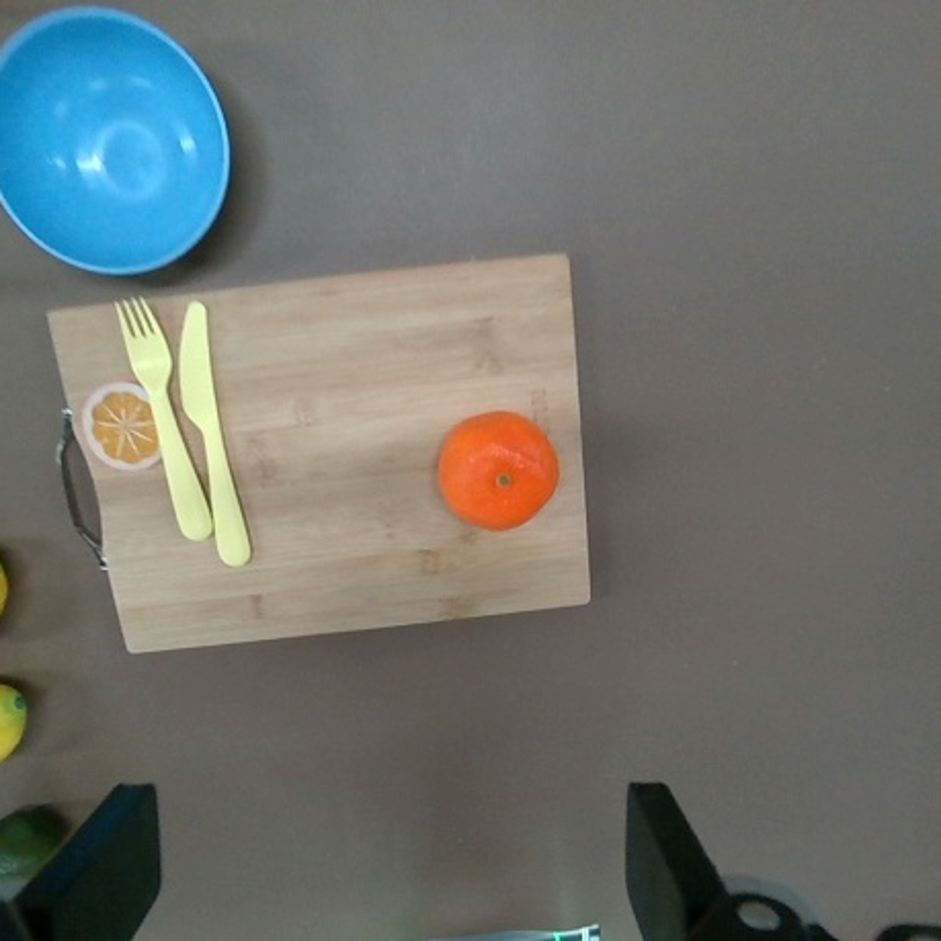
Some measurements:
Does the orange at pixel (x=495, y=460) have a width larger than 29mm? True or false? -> true
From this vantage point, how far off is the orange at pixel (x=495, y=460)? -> Roughly 471mm.
